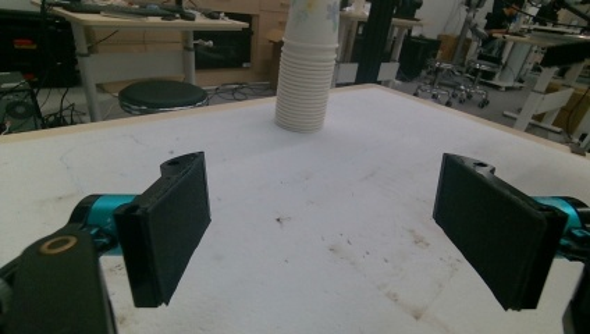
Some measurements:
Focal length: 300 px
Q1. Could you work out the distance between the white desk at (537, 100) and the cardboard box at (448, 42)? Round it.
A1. ~80 inches

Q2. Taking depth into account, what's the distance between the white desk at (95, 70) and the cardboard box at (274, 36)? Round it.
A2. ~57 inches

